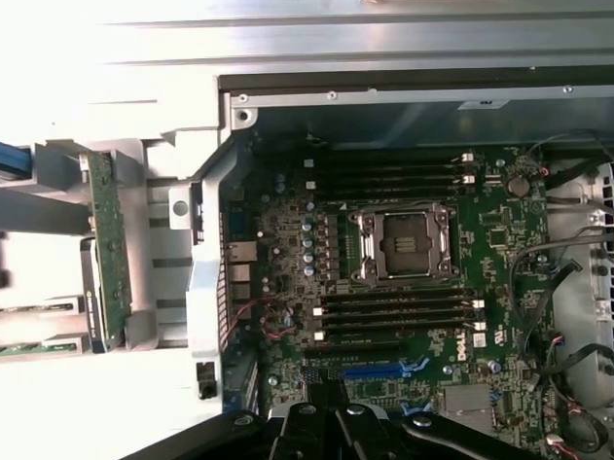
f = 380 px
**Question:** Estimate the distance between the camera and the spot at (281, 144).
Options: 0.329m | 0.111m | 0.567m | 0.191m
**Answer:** 0.329m

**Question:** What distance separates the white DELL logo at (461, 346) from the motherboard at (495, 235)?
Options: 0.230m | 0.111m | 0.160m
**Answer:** 0.111m

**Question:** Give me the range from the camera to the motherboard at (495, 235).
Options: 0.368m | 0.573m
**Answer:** 0.368m

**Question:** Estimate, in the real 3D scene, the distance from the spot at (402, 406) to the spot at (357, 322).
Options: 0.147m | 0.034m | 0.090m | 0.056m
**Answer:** 0.090m

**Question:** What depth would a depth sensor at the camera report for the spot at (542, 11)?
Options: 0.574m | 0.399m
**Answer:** 0.399m

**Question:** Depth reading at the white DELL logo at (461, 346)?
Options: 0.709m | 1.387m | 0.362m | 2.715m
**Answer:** 0.362m

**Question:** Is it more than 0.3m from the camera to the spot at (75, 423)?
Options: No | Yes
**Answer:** Yes

